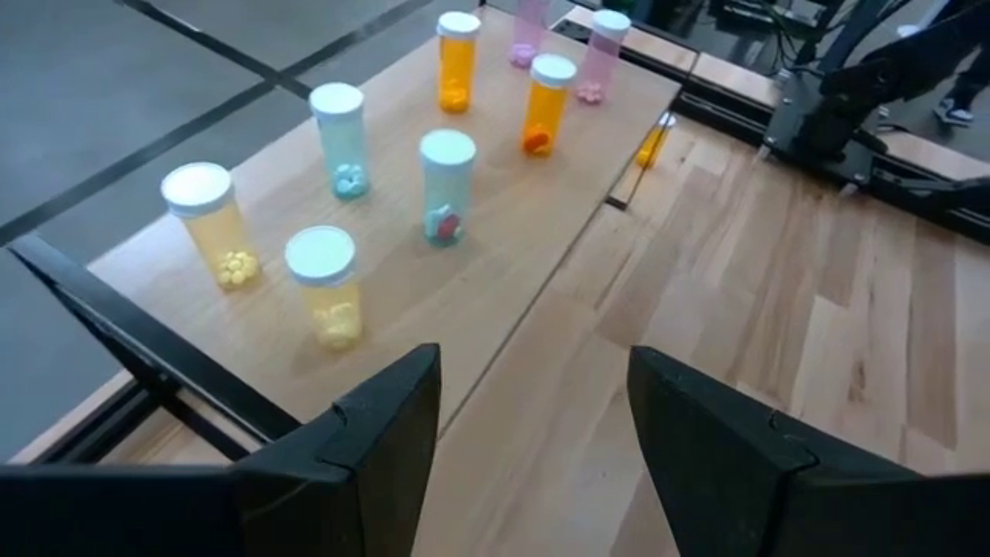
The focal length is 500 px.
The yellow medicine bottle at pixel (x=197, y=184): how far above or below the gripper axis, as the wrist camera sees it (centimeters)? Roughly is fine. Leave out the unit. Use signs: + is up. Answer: 2
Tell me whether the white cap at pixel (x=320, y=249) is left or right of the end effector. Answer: left
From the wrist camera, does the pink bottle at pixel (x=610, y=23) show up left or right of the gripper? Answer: right
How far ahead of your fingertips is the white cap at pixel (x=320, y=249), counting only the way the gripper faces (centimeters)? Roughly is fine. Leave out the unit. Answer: 9
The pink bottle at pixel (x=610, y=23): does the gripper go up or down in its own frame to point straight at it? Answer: up
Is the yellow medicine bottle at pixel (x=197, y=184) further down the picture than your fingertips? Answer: no
